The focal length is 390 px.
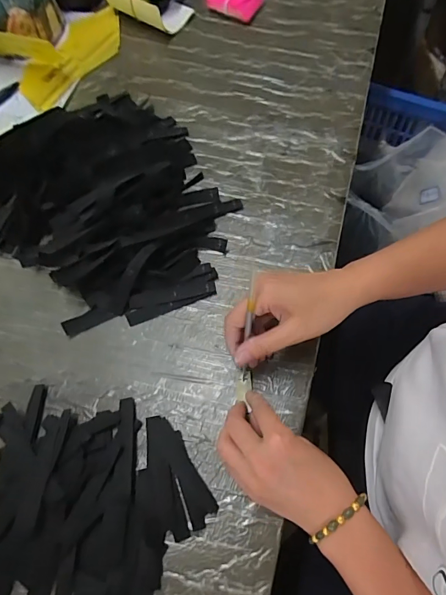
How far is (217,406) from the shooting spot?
0.374 meters

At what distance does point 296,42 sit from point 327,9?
8.2 centimetres

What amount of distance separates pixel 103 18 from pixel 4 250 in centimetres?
35.6

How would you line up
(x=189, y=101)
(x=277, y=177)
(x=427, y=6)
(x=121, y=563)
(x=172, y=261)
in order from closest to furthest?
(x=121, y=563)
(x=172, y=261)
(x=277, y=177)
(x=189, y=101)
(x=427, y=6)

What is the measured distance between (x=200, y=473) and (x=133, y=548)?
8.4 cm

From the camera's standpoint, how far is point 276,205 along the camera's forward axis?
1.557 feet

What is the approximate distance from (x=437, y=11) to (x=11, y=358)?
1.424m

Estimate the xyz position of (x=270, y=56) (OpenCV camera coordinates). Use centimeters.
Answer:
(7.1, -31.1, 58.2)

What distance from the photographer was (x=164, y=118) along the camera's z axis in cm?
54.6

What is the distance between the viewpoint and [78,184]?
1.557ft

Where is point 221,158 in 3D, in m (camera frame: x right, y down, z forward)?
(0.004, -0.161, 0.515)

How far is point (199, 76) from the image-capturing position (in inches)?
22.59

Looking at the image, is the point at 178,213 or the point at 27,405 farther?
the point at 178,213

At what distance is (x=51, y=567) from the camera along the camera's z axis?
0.311 metres

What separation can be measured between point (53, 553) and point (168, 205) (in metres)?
0.358

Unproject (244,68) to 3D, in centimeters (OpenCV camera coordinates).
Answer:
(3.6, -29.0, 57.5)

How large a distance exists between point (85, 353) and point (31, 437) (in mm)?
94

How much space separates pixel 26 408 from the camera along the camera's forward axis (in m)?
0.389

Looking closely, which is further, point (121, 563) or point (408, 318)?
point (408, 318)

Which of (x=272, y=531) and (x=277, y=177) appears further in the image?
(x=277, y=177)

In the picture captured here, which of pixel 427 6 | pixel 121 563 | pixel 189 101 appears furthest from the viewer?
pixel 427 6

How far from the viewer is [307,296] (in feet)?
1.083

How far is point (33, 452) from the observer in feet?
1.172
